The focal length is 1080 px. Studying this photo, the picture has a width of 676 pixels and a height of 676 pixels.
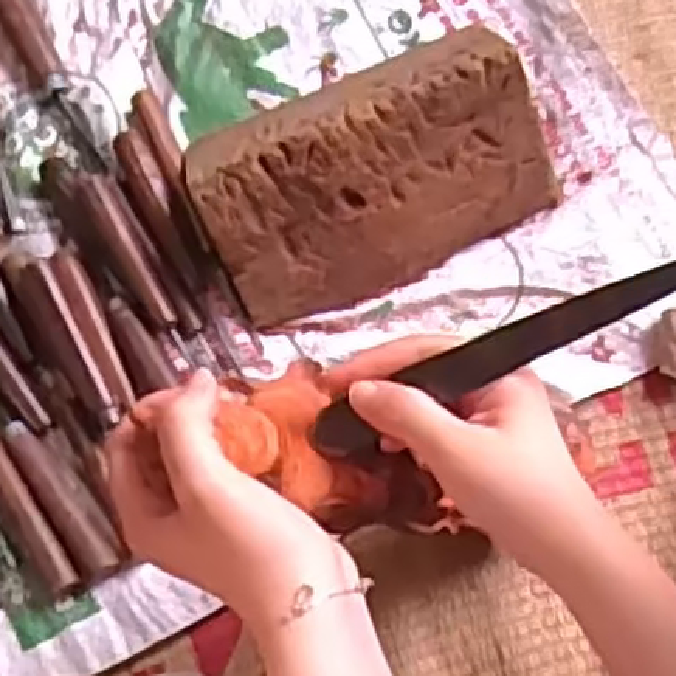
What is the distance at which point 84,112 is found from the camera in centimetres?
73.4

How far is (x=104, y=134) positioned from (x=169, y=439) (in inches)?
14.64

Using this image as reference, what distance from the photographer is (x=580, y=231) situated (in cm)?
66.0

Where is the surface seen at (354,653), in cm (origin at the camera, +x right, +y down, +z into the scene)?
(0.6, 11.9, 40.4)

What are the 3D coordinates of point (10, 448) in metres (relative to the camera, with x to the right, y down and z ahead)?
(-0.194, 0.068, 0.681)

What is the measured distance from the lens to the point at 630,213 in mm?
657

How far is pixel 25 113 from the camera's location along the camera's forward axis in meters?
0.743

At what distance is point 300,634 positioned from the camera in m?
0.399

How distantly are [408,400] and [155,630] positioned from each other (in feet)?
0.948

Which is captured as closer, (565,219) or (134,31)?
(565,219)

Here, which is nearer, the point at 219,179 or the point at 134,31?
the point at 219,179

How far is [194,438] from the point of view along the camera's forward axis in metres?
0.408

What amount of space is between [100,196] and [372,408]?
324 mm

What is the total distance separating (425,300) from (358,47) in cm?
17.8

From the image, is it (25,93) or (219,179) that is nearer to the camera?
(219,179)

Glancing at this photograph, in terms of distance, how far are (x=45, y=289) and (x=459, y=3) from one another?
0.318 meters

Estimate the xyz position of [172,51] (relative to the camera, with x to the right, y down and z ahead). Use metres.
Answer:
(-0.104, -0.184, 0.735)

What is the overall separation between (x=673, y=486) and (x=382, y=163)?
0.850 feet

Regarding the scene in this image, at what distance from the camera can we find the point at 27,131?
2.426 feet

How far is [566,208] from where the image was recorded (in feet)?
2.194

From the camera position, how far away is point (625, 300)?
41.4 centimetres
